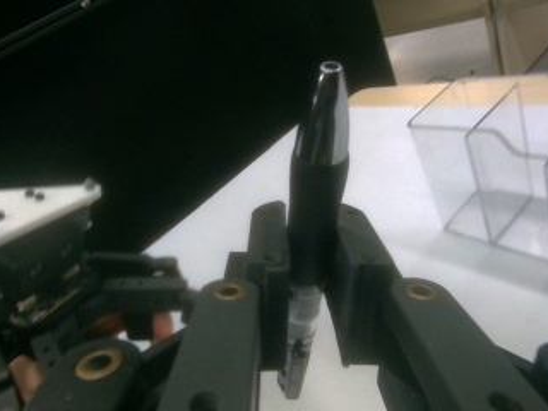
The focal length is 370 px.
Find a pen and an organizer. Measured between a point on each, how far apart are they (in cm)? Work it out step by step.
Pen: pixel (319, 166), depth ≈ 7.5 cm
Organizer: pixel (528, 163), depth ≈ 20.1 cm
Difference in the image plane ≈ 13.1 cm
Depth difference = 20.1 - 7.5 = 12.6 cm
Distance = sqrt(difference in the image plane^2 + depth difference^2) = sqrt(13.1^2 + 12.6^2) = 18.2 cm
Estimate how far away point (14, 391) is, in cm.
16.2
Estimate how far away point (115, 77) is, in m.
1.085
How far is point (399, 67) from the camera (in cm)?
240.8
